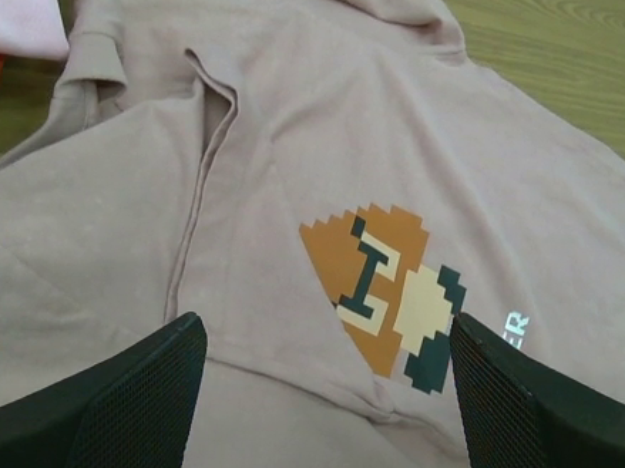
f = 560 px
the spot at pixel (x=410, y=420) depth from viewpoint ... 30 centimeters
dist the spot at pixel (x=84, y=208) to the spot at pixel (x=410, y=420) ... 20 centimeters
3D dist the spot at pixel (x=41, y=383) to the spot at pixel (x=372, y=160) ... 22 centimeters
